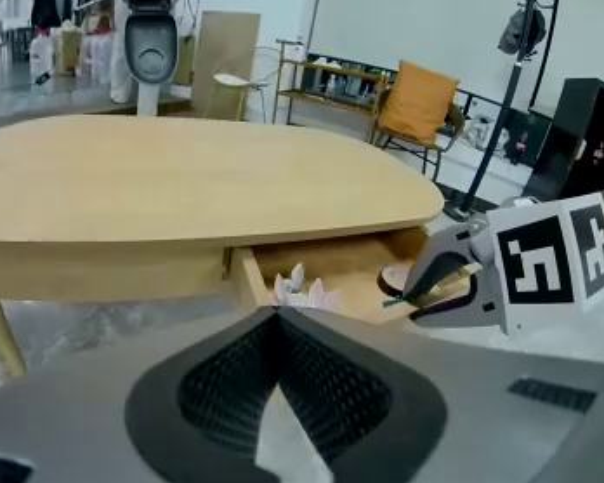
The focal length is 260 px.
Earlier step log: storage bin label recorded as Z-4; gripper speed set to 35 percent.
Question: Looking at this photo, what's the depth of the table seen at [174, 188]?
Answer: 0.330 metres.

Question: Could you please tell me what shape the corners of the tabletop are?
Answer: The tabletop's corners are smoothly rounded.

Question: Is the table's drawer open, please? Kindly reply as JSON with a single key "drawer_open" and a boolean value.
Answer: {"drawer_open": true}

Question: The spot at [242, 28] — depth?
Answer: 1.631 metres.

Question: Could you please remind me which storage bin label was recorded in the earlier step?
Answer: The storage bin label recorded earlier was Z-4.

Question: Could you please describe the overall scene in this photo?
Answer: A light wooden table with an open drawer stands in an indoor room, with a white object with petal-like points and a dark round item at the drawer. A gripper with dark, textured fingers is in the foreground, and another gripper carrying black-and-white square markers reaches towards the drawer from the right. Behind the table are chairs, a shelf, a tall dark stand and pale walls or boards.

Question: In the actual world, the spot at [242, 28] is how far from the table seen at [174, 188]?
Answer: 2.096 metres.

